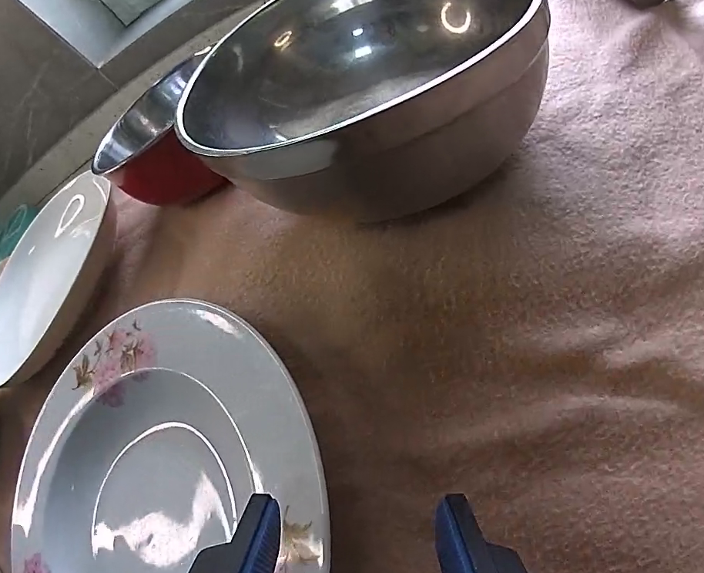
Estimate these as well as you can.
Depth check: which is nearer the camera, the surface at x=54, y=498 or the surface at x=53, y=285? Answer: The surface at x=54, y=498.
Say the depth of the surface at x=136, y=486. Answer in metres. Answer: 0.181 m.
How far is the surface at x=255, y=97 from me, looking through this camera? Answer in metres. Answer: 0.198 m.
What is the depth value of the surface at x=430, y=233? Answer in metres. Answer: 0.179 m.
Give me the depth of the surface at x=182, y=313. Answer in metres. Answer: 0.186 m.
Estimate, in the real 3D scene, the distance from the surface at x=255, y=97 to the surface at x=53, y=285. Answer in metres. Answer: 0.238 m.
How much distance separates the camera from the surface at x=455, y=274? Answer in metres. Answer: 0.167 m.
